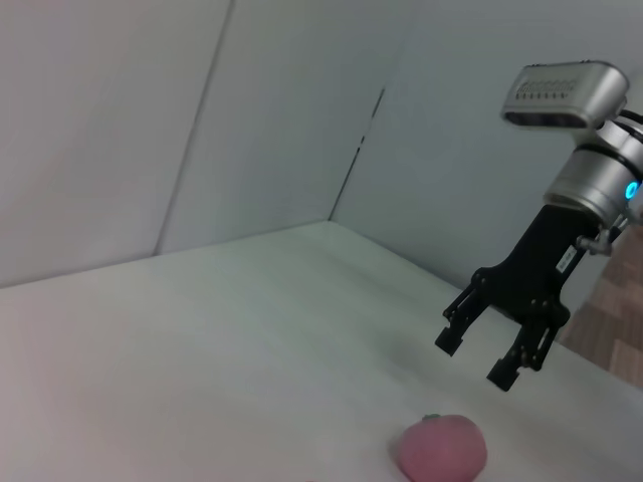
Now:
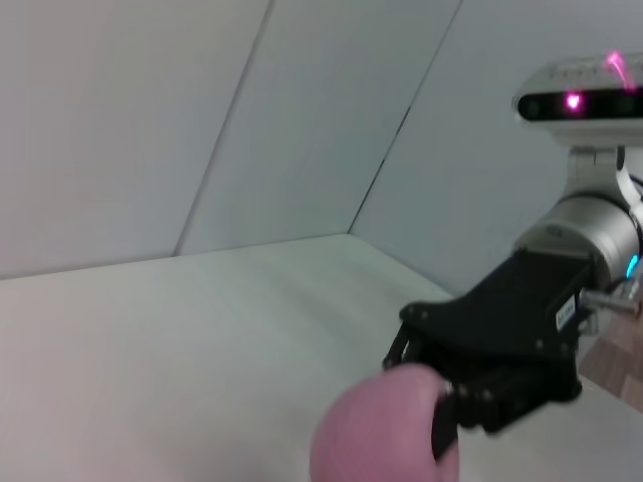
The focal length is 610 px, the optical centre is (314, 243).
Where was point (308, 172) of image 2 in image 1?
[285, 163]
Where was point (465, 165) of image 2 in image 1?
[440, 146]
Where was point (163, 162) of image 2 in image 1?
[136, 164]
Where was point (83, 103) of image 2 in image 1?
[50, 113]
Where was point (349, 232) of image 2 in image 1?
[330, 219]
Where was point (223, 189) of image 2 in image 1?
[199, 186]
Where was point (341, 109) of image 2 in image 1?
[313, 99]
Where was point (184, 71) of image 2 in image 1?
[150, 73]
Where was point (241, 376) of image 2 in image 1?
[226, 371]
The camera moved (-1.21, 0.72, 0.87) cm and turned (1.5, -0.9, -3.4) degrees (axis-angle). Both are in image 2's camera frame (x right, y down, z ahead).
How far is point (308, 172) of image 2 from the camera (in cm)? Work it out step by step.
Match in image 1: (285, 163)
Lens distortion: small
Without the rotation = (285, 163) rotated by (-1.5, 0.9, 3.4) degrees = (299, 178)
Parallax in x = 299 - 308 = -9 px, too small to triangulate
Estimated depth: about 75.7 cm
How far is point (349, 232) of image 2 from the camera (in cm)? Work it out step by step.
Match in image 1: (330, 219)
Lens distortion: small
Without the rotation = (330, 219) rotated by (-1.5, 0.9, 3.4) degrees = (340, 236)
Parallax in x = 340 - 349 = -9 px, too small to triangulate
Estimated depth: about 97.4 cm
